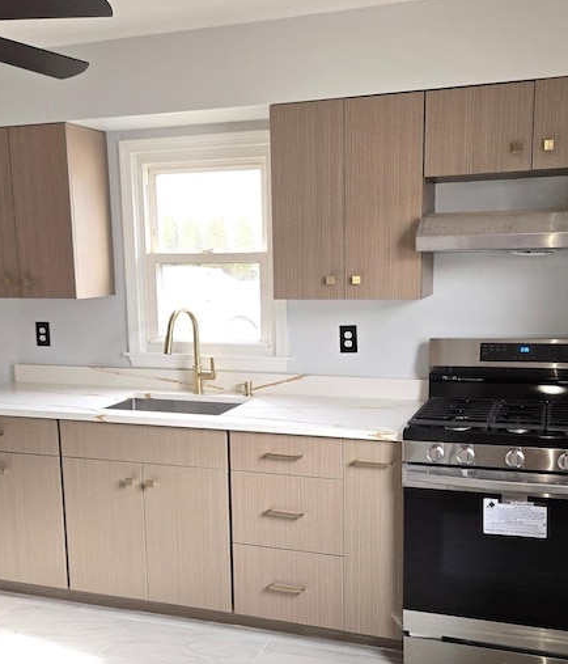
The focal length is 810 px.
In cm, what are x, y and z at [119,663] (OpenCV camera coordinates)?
(-61, 122, 291)

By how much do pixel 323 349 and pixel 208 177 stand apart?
0.94 metres

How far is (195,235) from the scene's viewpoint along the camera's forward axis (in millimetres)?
3758

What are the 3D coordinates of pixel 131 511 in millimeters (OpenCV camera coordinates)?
(-619, 728, 3242)

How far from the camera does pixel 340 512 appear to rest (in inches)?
116

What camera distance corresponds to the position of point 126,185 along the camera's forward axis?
3.77m

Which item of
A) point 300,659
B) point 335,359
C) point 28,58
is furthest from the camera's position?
point 335,359

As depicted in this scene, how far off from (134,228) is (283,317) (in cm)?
83

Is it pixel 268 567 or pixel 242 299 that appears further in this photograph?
pixel 242 299

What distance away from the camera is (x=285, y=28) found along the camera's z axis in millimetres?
3156

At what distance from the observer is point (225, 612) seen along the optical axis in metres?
3.15

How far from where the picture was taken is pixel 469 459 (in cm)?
266

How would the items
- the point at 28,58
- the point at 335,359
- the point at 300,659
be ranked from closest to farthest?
the point at 28,58 < the point at 300,659 < the point at 335,359

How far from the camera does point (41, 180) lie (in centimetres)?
354

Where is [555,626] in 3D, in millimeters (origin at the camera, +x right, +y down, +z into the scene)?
(897, 972, 2622)

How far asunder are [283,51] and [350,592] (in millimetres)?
2056

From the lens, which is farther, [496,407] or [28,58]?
[496,407]

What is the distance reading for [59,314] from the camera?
156 inches

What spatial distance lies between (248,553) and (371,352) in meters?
0.99

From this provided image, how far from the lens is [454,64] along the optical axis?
9.71 ft

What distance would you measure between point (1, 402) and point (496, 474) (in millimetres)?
2127

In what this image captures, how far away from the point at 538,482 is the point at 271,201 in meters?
1.55
